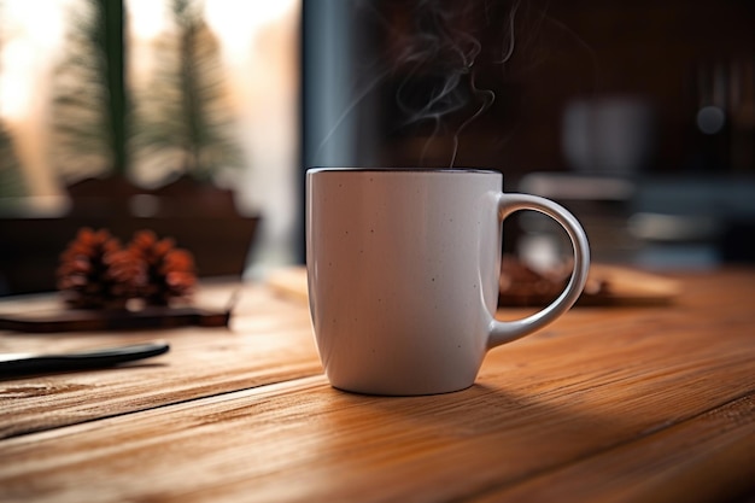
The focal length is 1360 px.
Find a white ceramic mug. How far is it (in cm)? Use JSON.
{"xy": [415, 275], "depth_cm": 61.2}
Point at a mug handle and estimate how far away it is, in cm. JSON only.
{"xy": [574, 282], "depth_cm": 62.5}
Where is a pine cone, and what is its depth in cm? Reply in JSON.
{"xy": [98, 272], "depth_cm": 88.5}
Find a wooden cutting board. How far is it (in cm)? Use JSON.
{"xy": [610, 275], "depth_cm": 108.4}
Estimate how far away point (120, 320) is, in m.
0.836
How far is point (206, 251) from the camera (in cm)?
136.3
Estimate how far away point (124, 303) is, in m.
0.878
